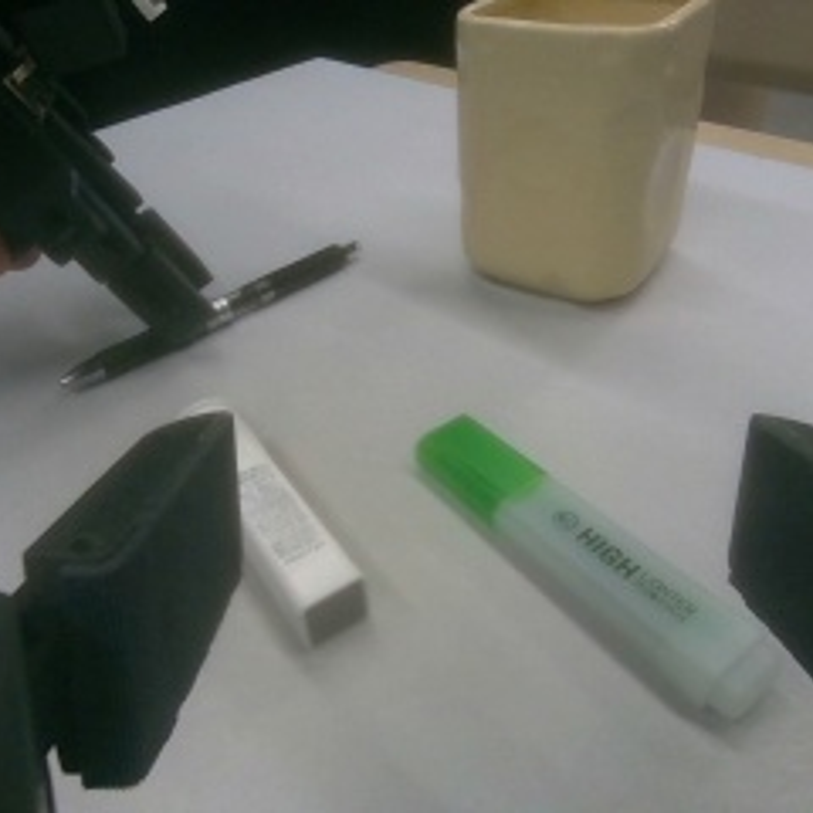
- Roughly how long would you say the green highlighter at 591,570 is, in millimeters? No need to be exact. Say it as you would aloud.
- One hundred eighteen millimetres.
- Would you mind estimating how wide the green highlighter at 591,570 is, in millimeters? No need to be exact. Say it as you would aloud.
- Twenty-seven millimetres.
